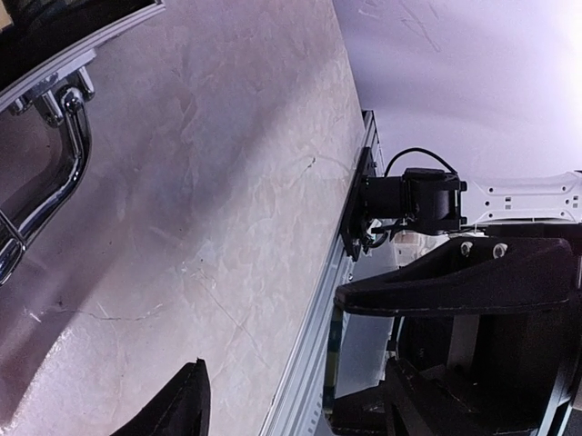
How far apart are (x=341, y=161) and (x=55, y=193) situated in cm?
35.5

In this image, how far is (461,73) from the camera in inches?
18.90

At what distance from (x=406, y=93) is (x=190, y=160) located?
0.510m

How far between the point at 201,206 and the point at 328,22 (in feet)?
1.134

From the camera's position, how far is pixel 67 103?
77 millimetres

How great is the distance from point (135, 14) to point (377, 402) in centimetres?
16.8

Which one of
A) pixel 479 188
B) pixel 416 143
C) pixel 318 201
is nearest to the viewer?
pixel 318 201

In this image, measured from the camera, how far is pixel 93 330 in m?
0.110

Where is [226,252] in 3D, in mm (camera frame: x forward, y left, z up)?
(195, 40, -21)

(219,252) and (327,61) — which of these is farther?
(327,61)

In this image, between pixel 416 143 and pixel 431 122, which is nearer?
pixel 431 122

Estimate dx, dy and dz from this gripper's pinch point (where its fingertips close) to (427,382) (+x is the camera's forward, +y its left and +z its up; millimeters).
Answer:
(-21, -35, 7)

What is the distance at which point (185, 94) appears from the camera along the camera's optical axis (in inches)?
6.30

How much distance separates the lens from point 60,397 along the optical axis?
9.0cm

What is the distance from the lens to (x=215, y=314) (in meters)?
0.182

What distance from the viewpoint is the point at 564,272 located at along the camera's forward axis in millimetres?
79

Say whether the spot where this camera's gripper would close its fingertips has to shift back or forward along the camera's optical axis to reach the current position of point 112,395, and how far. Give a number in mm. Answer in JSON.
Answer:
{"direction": "forward", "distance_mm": 18}

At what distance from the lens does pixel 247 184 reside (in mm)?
216

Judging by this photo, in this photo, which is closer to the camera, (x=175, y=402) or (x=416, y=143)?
(x=175, y=402)

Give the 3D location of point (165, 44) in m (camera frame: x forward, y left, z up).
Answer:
(0.143, 0.066, 0.092)

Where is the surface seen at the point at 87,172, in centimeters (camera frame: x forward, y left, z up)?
(11.0, 8.2, 1.9)

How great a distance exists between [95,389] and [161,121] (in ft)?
0.423

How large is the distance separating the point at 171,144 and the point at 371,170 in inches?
16.49

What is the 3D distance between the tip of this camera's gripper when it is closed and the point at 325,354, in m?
0.268

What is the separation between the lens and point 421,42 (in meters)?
0.467

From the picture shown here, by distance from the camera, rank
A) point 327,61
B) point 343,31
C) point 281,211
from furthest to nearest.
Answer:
point 343,31
point 327,61
point 281,211

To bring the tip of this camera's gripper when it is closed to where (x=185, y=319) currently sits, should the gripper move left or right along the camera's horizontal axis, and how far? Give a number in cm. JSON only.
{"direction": "left", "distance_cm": 5.9}
